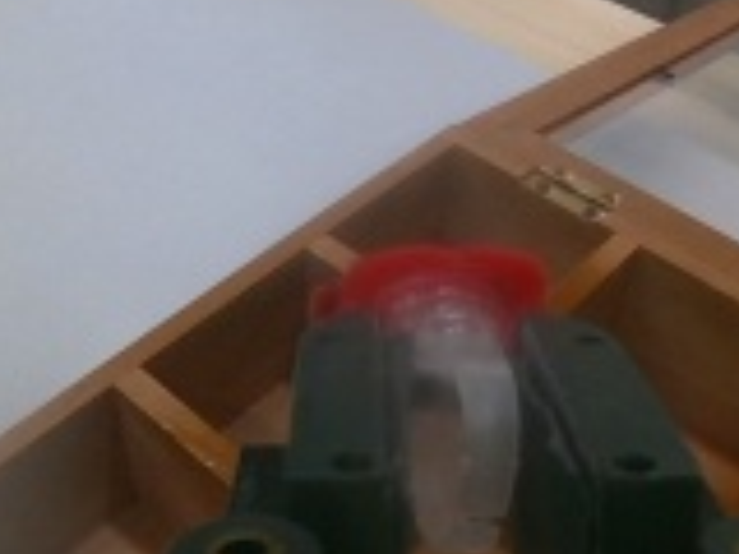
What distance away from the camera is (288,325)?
27.6 centimetres

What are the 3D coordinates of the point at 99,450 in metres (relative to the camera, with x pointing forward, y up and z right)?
(0.236, -0.041, -0.064)

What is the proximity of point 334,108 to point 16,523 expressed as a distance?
0.21 metres

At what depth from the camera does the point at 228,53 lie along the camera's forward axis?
41.5 centimetres

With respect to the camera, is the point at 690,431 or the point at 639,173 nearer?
the point at 690,431

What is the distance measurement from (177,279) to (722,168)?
18.3 centimetres

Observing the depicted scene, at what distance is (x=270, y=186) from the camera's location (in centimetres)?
35.5

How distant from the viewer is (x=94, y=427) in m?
0.23

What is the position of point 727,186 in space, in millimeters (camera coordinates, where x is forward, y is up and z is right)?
(333, 29, 117)

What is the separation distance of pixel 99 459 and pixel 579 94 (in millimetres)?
194

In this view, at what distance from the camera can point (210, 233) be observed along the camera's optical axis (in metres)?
0.34

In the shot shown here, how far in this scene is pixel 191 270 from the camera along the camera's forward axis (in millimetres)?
326

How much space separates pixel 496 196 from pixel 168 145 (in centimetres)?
13.6

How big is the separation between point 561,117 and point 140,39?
19.1 centimetres

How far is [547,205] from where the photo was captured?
285mm

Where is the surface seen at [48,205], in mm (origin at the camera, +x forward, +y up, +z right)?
(346, 24, -110)

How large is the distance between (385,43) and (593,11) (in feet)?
0.43

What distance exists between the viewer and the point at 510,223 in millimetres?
297

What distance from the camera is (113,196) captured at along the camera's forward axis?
1.149 feet
